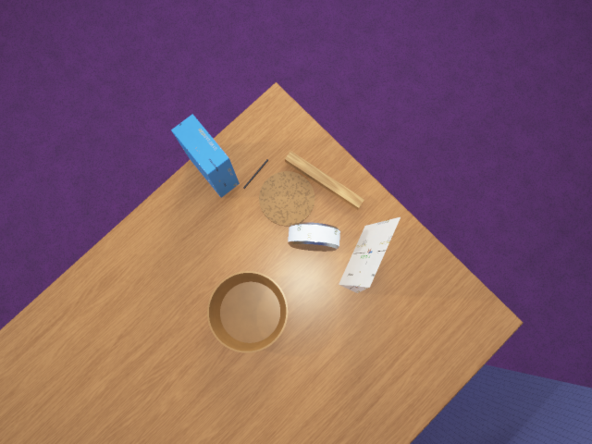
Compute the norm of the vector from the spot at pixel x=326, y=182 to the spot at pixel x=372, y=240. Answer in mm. 142
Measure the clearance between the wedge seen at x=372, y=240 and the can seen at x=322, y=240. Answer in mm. 34
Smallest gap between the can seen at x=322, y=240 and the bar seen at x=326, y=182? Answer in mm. 58
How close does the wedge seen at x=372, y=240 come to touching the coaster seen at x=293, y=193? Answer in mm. 95
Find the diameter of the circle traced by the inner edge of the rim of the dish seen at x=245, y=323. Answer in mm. 123
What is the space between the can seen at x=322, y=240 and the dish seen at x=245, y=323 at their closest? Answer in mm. 63
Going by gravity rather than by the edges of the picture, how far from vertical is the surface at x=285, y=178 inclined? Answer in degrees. 90
